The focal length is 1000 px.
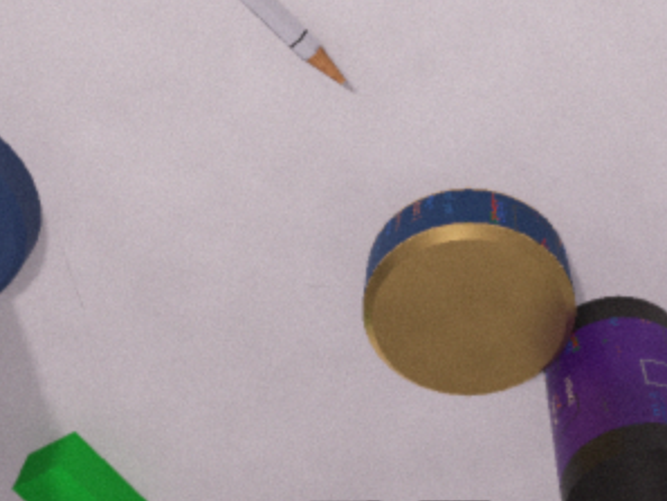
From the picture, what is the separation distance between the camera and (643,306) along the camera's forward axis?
1.376 ft

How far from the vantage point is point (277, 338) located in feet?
1.49

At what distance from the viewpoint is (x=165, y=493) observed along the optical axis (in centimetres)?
51.4

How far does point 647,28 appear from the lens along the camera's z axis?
35.6 centimetres

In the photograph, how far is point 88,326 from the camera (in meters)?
0.46

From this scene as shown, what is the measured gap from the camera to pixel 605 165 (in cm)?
38.9

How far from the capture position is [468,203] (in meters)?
0.39
